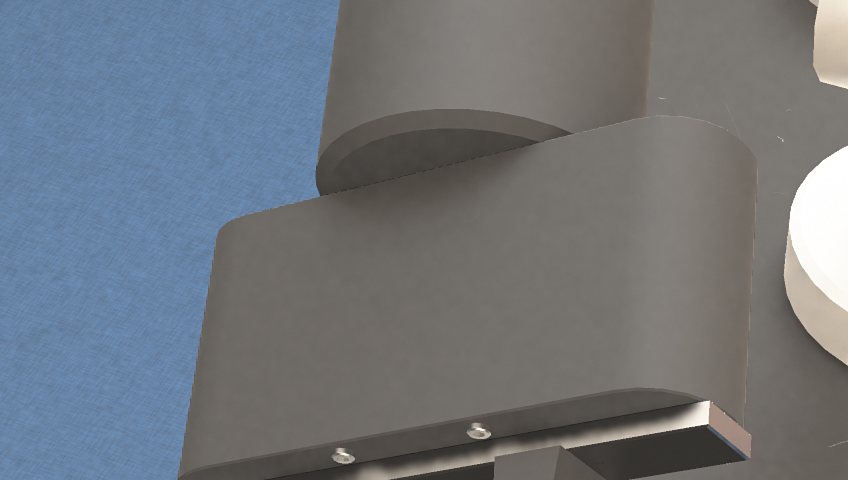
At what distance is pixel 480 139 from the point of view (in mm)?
579

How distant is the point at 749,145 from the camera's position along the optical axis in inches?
47.24

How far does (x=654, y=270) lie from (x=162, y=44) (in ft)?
7.31

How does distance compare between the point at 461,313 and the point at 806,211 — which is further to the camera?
the point at 806,211

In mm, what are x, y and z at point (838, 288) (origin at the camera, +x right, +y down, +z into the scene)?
(164, 19, 1081)

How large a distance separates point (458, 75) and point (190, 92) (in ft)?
6.97

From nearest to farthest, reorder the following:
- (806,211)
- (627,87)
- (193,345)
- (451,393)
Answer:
(451,393) → (627,87) → (806,211) → (193,345)

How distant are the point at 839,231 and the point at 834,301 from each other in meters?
0.04

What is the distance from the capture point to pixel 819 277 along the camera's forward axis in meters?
1.09

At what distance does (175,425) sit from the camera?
2.35m

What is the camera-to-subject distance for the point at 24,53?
273.3 centimetres

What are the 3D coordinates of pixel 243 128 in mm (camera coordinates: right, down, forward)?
(-174, -108, 2645)

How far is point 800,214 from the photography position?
1113mm

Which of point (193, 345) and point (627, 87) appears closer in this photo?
point (627, 87)

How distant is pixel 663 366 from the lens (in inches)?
21.04

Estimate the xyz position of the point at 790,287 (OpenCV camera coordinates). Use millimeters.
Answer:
(149, 19, 1116)

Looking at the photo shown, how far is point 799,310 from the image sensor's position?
3.640 ft

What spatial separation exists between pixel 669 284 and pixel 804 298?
56.9 cm

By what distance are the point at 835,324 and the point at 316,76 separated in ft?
5.42

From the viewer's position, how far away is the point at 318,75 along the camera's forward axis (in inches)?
106.52

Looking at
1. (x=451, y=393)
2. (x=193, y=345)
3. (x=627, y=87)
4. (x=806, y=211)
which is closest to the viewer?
(x=451, y=393)

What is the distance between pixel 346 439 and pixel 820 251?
0.56 meters
